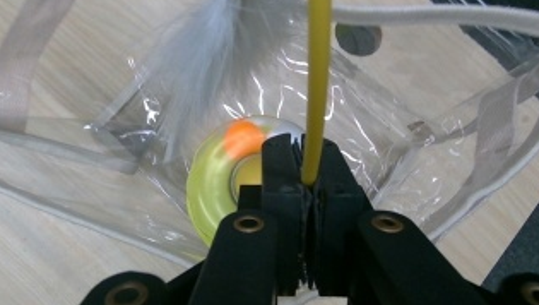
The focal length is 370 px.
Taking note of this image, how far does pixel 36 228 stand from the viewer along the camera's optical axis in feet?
1.048

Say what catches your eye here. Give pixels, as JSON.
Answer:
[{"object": "yellow wand", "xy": [317, 46]}, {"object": "yellow ring", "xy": [216, 182]}]

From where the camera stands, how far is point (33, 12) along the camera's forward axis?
23.8cm

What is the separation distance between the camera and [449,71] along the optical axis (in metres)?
0.389

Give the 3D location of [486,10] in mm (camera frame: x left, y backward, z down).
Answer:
(-97, -165, -63)

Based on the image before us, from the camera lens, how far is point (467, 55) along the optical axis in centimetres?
39.4

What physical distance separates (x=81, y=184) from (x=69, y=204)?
0.067ft

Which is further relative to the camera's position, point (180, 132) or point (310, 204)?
point (180, 132)

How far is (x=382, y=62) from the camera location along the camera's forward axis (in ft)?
1.244

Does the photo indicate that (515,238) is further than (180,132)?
Yes

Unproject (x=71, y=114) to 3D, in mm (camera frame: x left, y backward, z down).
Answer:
(181, -333, -35)

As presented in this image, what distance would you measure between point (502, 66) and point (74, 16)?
1.439 feet

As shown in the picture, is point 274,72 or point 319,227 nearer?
point 319,227

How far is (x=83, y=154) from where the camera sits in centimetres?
29.8

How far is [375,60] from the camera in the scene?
1.242 ft

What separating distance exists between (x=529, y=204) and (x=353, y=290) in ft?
1.289

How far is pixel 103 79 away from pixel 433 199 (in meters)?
0.336

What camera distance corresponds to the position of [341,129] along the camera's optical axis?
36.5cm
